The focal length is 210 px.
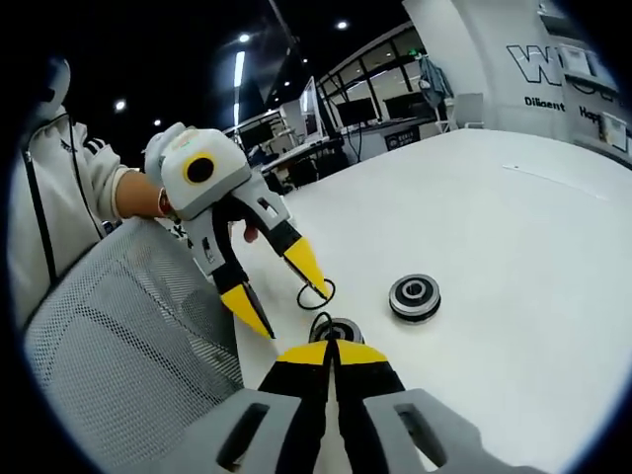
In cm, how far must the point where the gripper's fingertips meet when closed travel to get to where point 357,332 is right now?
2.8

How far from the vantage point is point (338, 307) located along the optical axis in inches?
7.60

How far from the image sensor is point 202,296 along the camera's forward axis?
23.9cm

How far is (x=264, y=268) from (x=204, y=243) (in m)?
0.152

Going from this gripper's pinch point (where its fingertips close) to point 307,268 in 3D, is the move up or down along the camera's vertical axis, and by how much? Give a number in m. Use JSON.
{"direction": "up", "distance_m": 0.043}

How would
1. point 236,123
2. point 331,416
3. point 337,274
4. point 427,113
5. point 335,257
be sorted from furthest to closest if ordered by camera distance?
point 236,123 > point 427,113 > point 335,257 > point 337,274 > point 331,416

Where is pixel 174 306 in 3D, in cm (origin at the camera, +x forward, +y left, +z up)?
(18.3, 17.0, -7.2)

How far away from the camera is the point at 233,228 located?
547 mm

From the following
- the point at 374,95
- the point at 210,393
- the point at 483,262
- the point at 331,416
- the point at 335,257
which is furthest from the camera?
the point at 374,95

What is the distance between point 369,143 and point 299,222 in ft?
6.380

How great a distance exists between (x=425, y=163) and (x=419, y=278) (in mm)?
423

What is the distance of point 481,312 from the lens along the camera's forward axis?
125mm

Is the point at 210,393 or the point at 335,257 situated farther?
the point at 335,257

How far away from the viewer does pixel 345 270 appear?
23.6 centimetres

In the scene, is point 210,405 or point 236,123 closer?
point 210,405

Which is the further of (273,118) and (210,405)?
(273,118)

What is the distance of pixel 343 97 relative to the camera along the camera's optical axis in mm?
3953

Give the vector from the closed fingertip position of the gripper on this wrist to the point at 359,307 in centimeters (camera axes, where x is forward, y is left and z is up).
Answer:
(5.8, -2.8, 0.2)

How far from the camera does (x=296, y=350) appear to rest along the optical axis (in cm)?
8.7

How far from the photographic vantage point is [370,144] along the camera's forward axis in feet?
6.502

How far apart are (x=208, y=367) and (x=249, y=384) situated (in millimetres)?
51

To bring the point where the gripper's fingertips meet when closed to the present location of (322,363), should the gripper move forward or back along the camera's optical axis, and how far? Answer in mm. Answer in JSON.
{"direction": "back", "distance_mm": 48}

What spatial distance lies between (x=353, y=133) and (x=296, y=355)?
8.038ft

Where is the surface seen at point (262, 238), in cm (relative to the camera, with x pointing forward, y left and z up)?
(40.7, 12.5, 0.8)

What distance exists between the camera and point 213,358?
0.172 m

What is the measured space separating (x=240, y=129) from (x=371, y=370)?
19.295ft

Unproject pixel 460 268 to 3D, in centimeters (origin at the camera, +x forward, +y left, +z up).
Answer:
(17.2, -13.2, -2.5)
